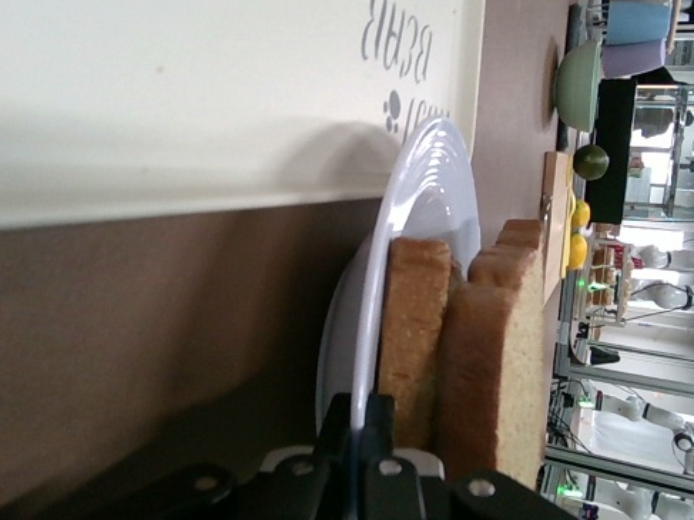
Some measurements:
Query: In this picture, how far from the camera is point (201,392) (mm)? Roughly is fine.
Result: Around 150 millimetres.
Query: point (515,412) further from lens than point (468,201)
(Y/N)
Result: N.
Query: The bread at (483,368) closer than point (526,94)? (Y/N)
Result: Y.
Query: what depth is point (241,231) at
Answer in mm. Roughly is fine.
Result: Around 158 millimetres.
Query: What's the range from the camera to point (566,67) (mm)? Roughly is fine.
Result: Around 762 millimetres.
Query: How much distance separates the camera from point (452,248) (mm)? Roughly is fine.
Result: Around 255 millimetres.
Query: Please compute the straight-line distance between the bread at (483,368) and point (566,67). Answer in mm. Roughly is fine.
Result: Around 737 millimetres.
